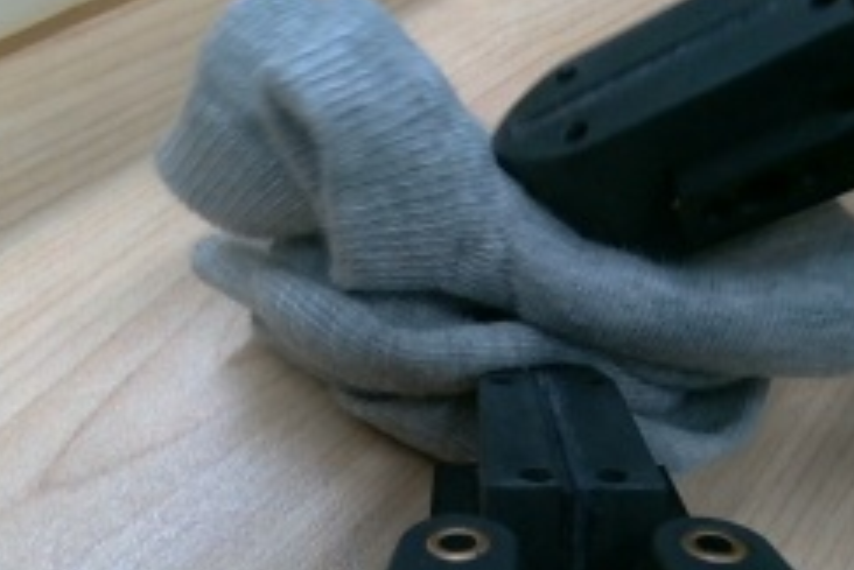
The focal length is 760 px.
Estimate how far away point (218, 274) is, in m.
0.113
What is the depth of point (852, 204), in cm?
15.6
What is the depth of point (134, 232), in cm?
13.2
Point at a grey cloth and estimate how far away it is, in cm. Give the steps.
Location: (411, 278)
Endpoints: (175, 126), (763, 388)
Size in the image = √((763 − 175)² + (388 − 126)²) = 644 px
Real size ≈ 8.0 cm
Distance from the camera = focal length × real size ÷ size in the image = 760 × 8.0 ÷ 644 = 9.4 cm
